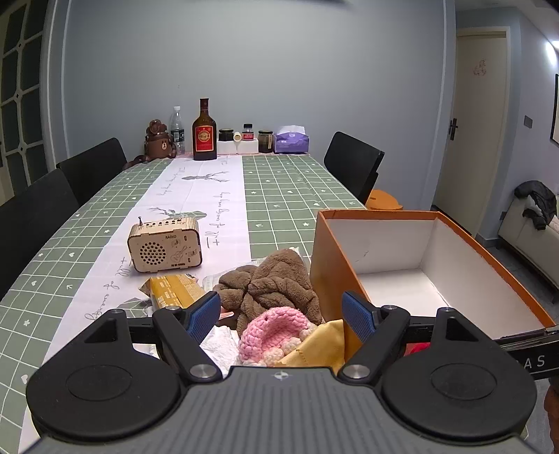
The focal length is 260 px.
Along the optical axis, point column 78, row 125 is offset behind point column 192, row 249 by 55 centimeters.
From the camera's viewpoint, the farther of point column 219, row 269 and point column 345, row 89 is point column 345, row 89.
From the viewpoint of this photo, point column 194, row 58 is 92 centimeters away.
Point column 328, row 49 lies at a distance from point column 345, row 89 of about 22 centimeters.
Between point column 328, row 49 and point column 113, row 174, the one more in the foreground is point column 113, row 174.
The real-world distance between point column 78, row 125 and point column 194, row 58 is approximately 68 centimeters.
